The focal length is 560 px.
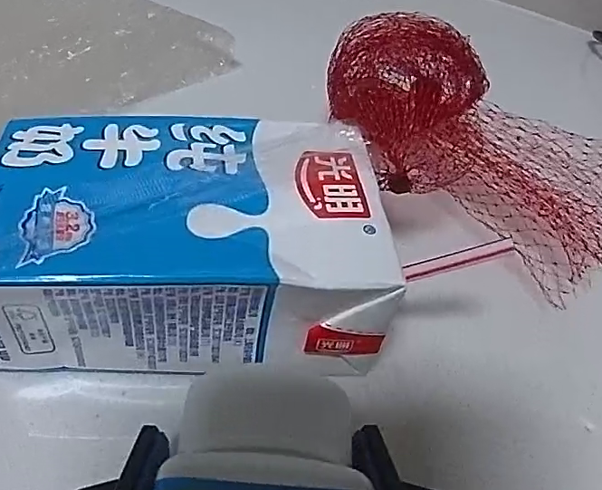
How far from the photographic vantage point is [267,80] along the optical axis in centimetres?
25.8

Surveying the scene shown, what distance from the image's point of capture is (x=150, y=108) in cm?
22.8

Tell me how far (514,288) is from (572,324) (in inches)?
0.99

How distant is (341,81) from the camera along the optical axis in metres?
0.204

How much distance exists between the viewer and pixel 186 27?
27.5 centimetres

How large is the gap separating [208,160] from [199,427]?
72 mm

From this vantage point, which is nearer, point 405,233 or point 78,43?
point 405,233

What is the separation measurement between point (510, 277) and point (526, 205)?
0.027 m

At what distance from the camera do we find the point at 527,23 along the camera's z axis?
0.396 m

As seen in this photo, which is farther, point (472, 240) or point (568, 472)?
point (472, 240)

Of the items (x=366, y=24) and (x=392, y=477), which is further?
(x=366, y=24)

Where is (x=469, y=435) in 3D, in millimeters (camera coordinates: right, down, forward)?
(48, 52, 144)

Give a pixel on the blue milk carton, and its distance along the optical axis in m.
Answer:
[161, 251], 0.121 m

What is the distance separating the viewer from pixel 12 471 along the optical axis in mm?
116

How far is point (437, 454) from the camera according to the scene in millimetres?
139

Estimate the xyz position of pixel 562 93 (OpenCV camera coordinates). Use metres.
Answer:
(0.163, -0.097, 0.313)

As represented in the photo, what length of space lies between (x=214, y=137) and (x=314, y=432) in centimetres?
8.7

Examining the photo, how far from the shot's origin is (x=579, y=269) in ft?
0.656
